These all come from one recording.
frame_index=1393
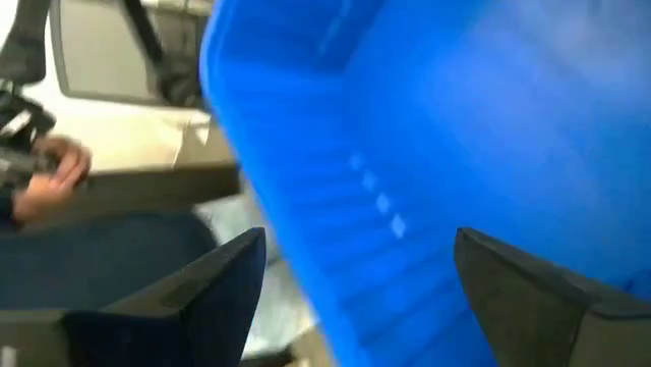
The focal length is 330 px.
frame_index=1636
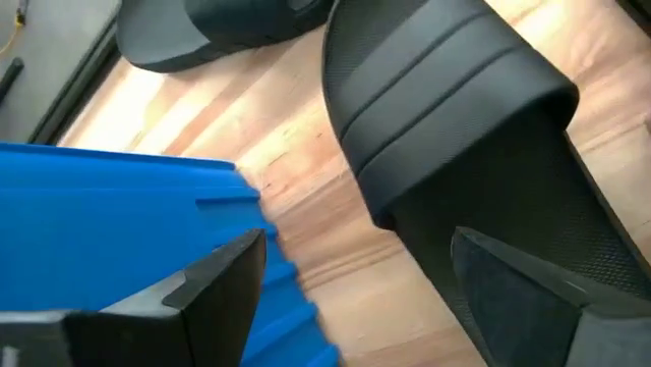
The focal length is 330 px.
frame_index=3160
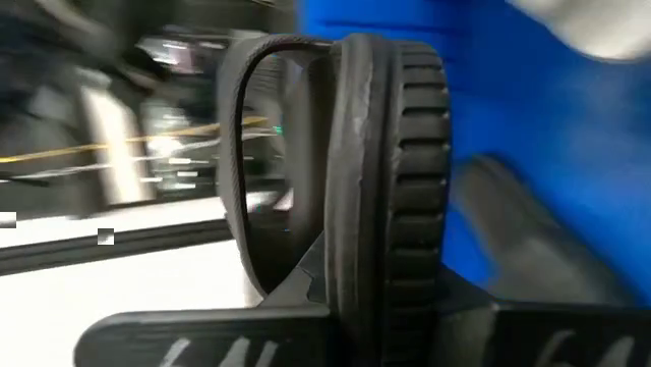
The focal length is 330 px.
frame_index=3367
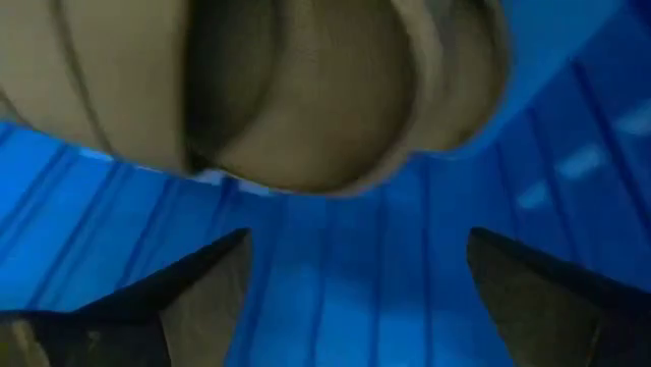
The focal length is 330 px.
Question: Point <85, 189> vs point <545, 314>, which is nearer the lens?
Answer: The nearer one is point <545, 314>.

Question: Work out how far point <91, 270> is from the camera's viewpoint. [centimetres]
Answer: 17.1 cm from the camera.

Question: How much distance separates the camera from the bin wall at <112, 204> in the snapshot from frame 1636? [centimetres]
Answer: It's about 15.6 cm away.

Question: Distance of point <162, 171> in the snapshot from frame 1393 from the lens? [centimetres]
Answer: Roughly 201.8 cm.

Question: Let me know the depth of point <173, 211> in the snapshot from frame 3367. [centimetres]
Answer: Its depth is about 19.5 cm.

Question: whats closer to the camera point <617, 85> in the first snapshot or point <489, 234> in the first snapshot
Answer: Pretty sure it's point <617, 85> in the first snapshot.

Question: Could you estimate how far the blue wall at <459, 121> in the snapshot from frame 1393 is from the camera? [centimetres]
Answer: Roughly 36.7 cm.

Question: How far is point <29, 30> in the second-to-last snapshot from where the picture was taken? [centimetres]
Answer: I'd estimate 25.0 cm.

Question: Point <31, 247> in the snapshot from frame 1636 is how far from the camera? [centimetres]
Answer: That's 12.1 cm.

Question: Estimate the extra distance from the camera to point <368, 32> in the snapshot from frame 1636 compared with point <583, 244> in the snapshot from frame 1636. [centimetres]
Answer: It's 3.6 cm farther away.

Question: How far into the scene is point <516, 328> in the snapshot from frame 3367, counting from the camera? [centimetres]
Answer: Close to 8.2 cm.

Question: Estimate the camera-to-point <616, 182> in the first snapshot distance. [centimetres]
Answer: Maybe 27.1 cm.

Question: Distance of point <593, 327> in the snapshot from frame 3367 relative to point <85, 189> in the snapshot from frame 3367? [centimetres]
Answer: 23.0 cm or so.

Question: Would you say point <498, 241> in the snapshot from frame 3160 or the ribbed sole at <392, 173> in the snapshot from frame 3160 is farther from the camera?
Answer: It would be point <498, 241> in the snapshot from frame 3160.

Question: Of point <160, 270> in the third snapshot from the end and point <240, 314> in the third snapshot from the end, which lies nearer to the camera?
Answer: Should be point <240, 314> in the third snapshot from the end.

